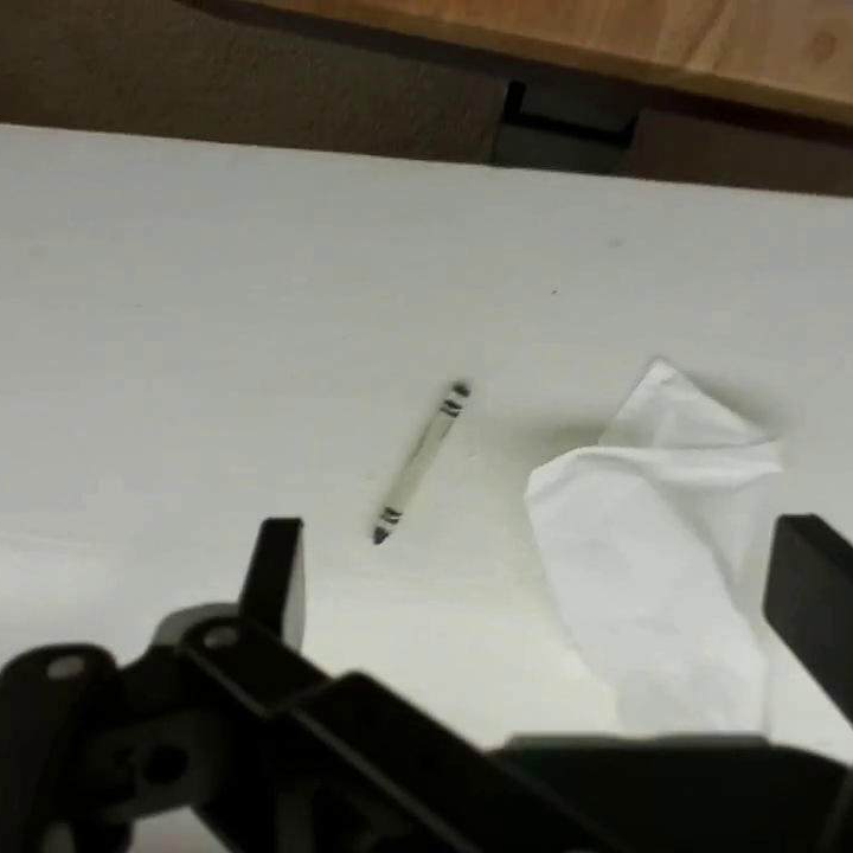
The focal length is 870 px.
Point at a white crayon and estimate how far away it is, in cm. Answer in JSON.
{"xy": [417, 466], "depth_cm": 43.6}
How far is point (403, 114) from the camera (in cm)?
115.9
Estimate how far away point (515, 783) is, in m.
0.079
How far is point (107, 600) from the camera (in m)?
0.456
